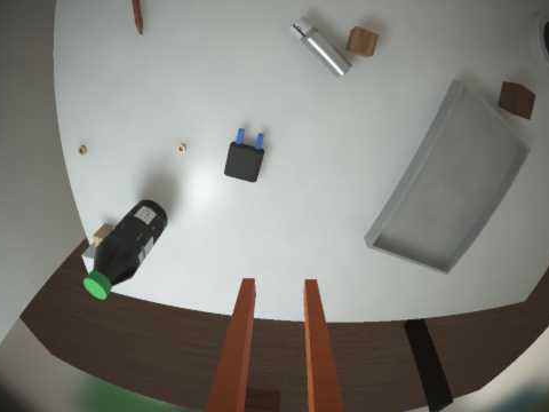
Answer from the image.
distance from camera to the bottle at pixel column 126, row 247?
roughly 24.5 centimeters

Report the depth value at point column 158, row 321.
roughly 179.8 centimeters

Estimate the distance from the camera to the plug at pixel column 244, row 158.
roughly 27.4 centimeters

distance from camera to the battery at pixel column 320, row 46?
roughly 20.7 centimeters

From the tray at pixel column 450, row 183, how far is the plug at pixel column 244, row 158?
roughly 26.8 centimeters

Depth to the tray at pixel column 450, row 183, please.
roughly 28.2 centimeters

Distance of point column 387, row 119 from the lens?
roughly 25.6 centimeters

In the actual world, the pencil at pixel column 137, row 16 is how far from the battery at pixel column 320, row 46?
roughly 20.7 centimeters

